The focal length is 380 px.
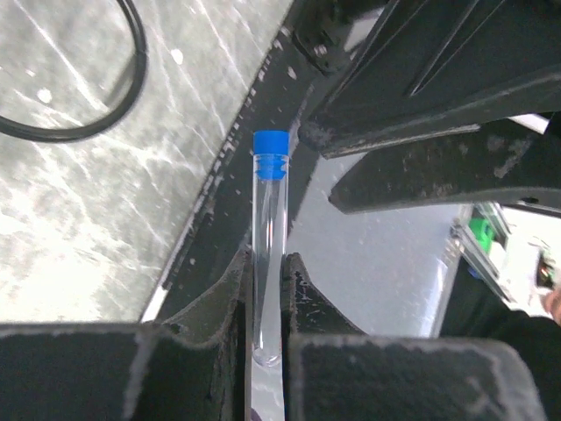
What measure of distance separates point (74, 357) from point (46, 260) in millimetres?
269

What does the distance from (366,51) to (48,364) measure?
118 millimetres

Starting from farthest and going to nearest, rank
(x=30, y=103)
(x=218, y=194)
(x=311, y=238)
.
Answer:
(x=311, y=238), (x=218, y=194), (x=30, y=103)

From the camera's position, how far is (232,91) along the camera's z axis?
0.352 meters

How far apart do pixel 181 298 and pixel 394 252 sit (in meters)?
0.352

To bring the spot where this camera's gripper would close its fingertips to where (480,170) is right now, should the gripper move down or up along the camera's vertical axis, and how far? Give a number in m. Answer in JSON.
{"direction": "up", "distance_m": 0.035}

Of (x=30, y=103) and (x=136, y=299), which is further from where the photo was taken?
(x=136, y=299)

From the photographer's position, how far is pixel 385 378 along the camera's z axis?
32 mm

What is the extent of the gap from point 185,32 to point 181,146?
9.5cm

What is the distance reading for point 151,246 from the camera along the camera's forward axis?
31.1cm

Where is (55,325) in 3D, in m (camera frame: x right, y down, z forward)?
(-0.021, 0.011, 0.036)

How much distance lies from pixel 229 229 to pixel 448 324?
72.5cm

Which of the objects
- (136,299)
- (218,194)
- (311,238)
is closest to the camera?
(136,299)

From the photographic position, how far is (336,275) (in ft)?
1.552

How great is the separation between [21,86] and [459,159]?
10.35 inches

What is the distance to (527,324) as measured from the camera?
852 millimetres

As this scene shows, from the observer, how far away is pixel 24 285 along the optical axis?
253mm

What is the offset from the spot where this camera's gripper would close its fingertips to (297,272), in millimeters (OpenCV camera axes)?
(8, 0, -35)

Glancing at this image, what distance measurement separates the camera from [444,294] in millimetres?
710

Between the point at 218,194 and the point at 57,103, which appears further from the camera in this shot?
the point at 218,194

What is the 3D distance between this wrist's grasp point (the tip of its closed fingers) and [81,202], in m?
0.189

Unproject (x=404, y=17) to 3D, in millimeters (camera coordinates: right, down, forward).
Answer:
(40, -62, 121)

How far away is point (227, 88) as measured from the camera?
1.145ft

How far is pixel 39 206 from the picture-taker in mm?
256

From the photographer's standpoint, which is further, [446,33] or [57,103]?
[57,103]

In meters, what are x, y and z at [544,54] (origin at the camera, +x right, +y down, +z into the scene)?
(0.073, -0.043, 0.102)

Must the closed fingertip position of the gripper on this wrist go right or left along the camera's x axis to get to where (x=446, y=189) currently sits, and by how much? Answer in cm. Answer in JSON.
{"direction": "right", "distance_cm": 7.2}
